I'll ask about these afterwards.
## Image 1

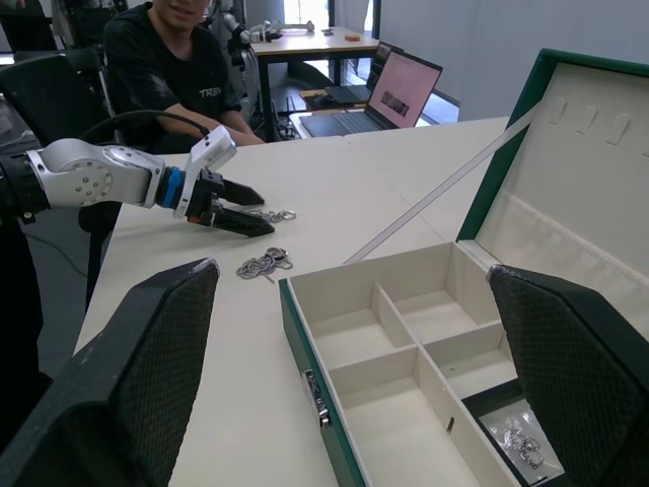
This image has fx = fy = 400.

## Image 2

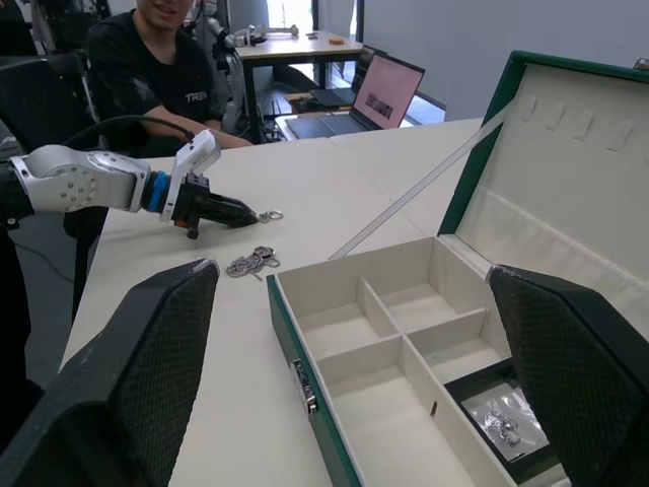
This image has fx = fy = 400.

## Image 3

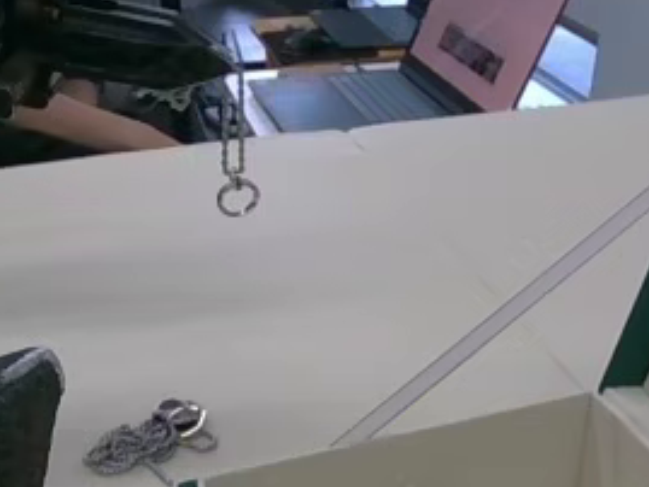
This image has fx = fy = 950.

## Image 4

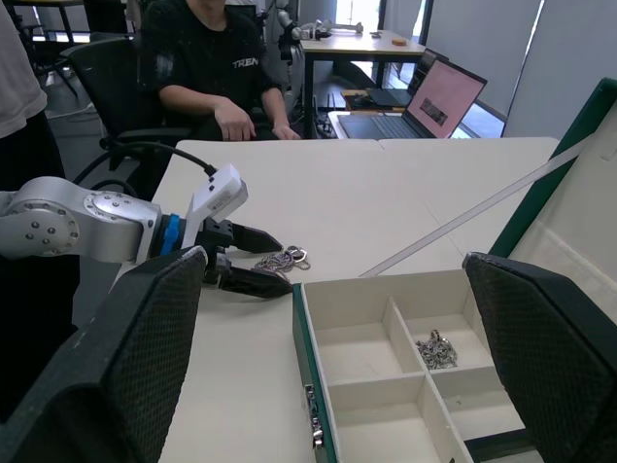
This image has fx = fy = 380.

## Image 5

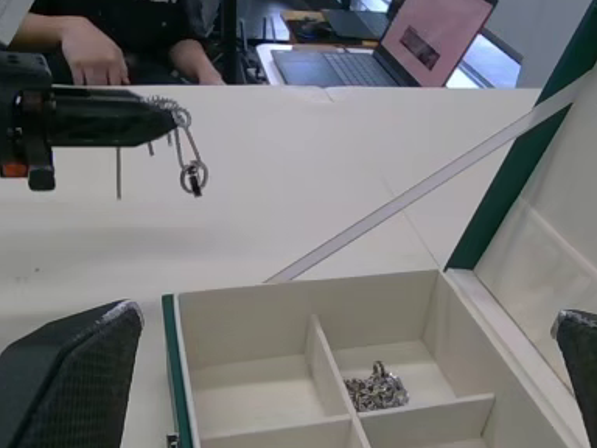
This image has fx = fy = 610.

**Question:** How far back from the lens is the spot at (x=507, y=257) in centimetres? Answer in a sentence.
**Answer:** The camera is 35.0cm from the spot at (x=507, y=257).

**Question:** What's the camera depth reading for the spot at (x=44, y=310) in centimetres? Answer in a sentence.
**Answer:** That's 39.5cm.

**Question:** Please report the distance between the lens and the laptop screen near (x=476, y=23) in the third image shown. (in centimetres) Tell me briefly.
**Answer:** Approximately 122.2cm.

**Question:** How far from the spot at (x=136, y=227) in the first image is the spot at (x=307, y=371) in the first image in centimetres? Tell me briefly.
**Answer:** Around 35.1cm, point to point.

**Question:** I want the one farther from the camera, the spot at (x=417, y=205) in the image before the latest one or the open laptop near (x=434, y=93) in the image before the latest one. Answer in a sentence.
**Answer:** I think the open laptop near (x=434, y=93) in the image before the latest one.

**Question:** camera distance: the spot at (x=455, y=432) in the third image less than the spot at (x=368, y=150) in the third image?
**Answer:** Yes.

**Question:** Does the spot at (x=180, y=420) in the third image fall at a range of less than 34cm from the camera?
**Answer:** No.

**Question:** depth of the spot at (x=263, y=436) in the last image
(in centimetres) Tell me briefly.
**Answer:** Roughly 28.2cm from the viewpoint.

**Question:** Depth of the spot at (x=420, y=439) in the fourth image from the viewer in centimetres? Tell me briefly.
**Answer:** About 26.3cm from the camera.

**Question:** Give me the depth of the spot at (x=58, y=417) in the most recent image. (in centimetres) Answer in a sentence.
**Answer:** It's 6.8cm away.

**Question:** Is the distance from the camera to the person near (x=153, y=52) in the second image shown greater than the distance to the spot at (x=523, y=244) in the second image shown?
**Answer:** Yes.

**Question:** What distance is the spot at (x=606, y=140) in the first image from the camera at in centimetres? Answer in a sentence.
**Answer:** The depth is 26.8cm.

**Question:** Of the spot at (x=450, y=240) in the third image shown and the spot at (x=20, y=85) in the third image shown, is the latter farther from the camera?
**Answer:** No.

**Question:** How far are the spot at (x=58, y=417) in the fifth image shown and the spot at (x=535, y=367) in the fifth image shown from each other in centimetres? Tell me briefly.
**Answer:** Around 28.5cm.

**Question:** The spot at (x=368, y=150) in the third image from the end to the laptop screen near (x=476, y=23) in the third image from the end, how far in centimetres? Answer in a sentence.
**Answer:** I get 52.9cm.

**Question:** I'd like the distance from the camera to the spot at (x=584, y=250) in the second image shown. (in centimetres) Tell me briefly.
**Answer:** About 27.4cm from the camera.

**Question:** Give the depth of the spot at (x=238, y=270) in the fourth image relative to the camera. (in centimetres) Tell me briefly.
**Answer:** Somewhere near 35.5cm.

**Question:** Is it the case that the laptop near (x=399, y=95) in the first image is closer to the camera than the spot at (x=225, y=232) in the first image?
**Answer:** No.

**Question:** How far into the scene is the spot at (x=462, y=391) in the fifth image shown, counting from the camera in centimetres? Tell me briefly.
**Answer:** Around 33.8cm.

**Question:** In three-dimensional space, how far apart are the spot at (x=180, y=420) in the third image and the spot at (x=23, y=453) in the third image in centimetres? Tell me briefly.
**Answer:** 36.2cm

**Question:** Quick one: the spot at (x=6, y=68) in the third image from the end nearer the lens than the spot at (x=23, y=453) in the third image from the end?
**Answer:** No.

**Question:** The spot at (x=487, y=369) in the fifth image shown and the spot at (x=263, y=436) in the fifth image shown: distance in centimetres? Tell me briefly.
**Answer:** Close to 12.4cm.

